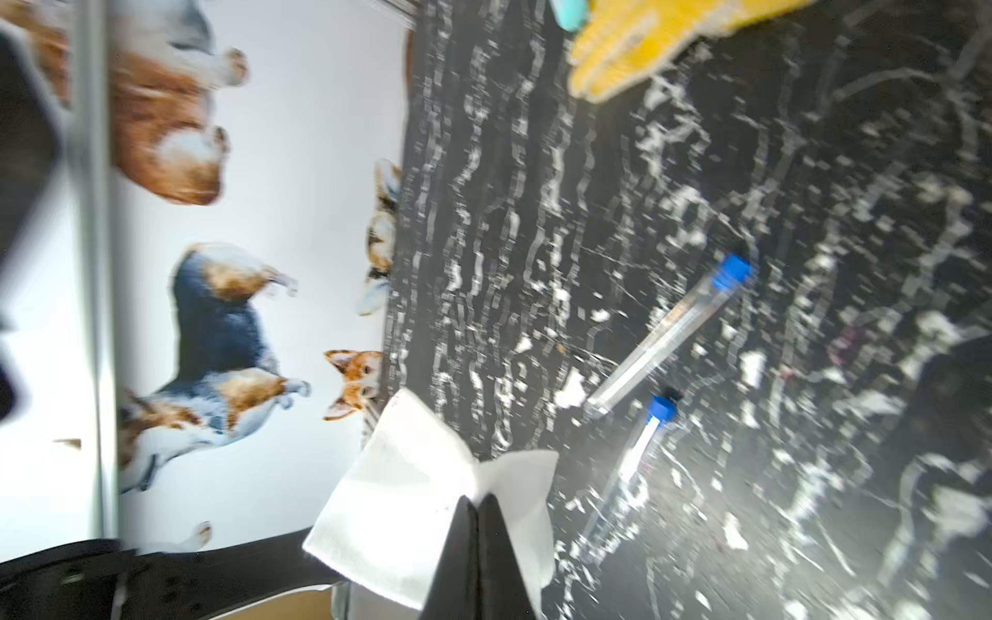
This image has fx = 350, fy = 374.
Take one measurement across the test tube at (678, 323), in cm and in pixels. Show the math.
Physical size ≈ 16.5 cm
Edge pixels: (587, 414), (744, 260)
Size in pixels = √((744 − 587)² + (414 − 260)²) = 220 px
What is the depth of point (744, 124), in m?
0.224
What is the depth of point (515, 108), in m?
0.396
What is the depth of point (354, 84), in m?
0.611
